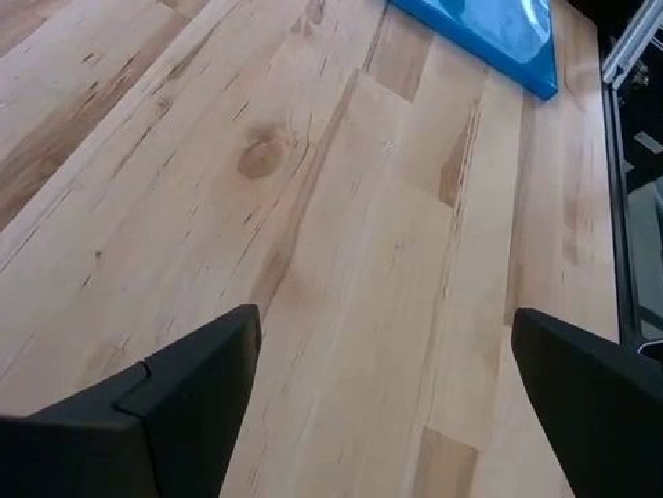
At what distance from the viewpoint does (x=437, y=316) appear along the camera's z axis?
0.223 meters

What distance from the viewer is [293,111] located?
24.3 centimetres

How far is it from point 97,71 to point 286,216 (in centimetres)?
10.6

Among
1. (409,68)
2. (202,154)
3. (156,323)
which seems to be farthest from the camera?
(409,68)

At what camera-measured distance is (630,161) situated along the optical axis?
59.4 cm

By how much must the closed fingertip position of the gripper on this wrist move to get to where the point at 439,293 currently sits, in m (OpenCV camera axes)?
(0.041, 0.003, 0.121)

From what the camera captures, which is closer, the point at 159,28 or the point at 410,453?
the point at 410,453

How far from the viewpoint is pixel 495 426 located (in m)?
0.209

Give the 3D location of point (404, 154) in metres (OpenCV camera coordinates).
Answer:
(0.043, -0.056, 0.265)

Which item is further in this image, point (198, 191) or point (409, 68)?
point (409, 68)

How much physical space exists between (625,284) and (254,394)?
270 mm

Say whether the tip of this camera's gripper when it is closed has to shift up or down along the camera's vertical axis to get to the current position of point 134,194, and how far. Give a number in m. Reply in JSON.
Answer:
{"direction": "up", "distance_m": 0.042}

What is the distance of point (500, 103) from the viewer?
335 millimetres

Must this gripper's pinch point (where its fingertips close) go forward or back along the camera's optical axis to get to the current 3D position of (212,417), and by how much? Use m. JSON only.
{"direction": "back", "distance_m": 0.029}

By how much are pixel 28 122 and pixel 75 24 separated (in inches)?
2.38

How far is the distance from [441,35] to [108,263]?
293mm

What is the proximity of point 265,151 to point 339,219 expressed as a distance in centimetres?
4.9

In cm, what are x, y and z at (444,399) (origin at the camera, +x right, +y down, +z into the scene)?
(5.3, 7.0, 20.4)

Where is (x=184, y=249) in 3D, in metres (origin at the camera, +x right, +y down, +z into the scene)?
(-0.060, 0.000, 0.185)

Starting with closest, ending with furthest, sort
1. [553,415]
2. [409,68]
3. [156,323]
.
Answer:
1. [553,415]
2. [156,323]
3. [409,68]

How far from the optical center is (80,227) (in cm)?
17.3

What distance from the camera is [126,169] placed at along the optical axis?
0.190 metres

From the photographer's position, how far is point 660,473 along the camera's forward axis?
0.061 m

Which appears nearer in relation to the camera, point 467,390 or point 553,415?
point 553,415

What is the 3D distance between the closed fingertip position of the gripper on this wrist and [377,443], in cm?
9.5

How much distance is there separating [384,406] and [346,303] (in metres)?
0.048

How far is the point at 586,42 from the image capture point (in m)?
0.458
